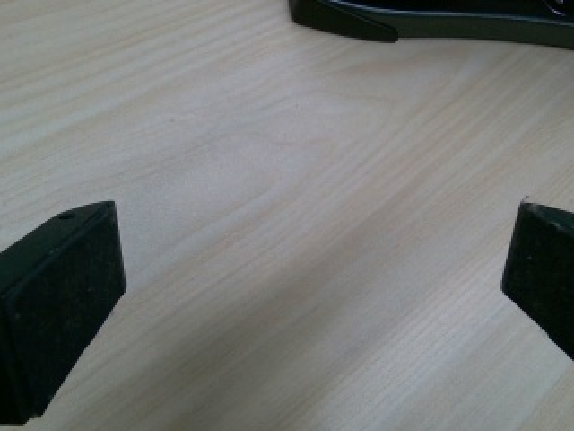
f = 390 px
how much behind pixel (501, 376) is pixel (391, 43)
I need it in cm. Reply in plain English. Answer: Seen from the camera, pixel (391, 43) lies further off than pixel (501, 376) by about 4.3 centimeters.
how much behind pixel (153, 388) is pixel (544, 160)
I need it in cm. Reply in plain English. Answer: Seen from the camera, pixel (544, 160) lies further off than pixel (153, 388) by about 5.8 centimeters.
how much behind pixel (203, 403) is pixel (330, 146)
I need it in cm. Reply in plain English. Answer: Seen from the camera, pixel (330, 146) lies further off than pixel (203, 403) by about 3.9 centimeters.
